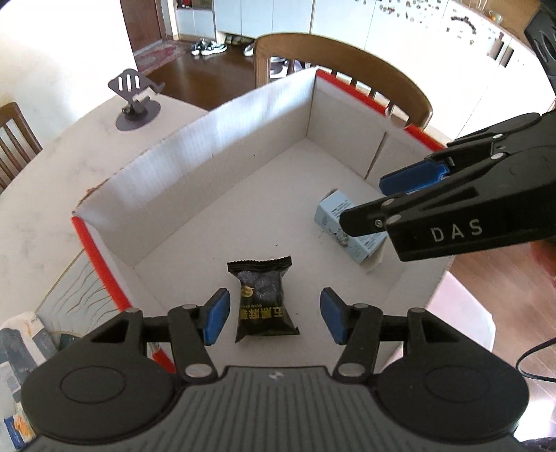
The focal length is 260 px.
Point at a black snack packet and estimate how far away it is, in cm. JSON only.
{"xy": [263, 314], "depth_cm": 20.3}
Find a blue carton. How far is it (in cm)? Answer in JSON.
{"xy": [360, 248], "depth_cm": 23.7}
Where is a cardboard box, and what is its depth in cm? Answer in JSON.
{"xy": [232, 187], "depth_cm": 29.4}
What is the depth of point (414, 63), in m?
1.194
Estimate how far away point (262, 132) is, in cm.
26.5
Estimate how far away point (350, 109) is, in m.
0.249
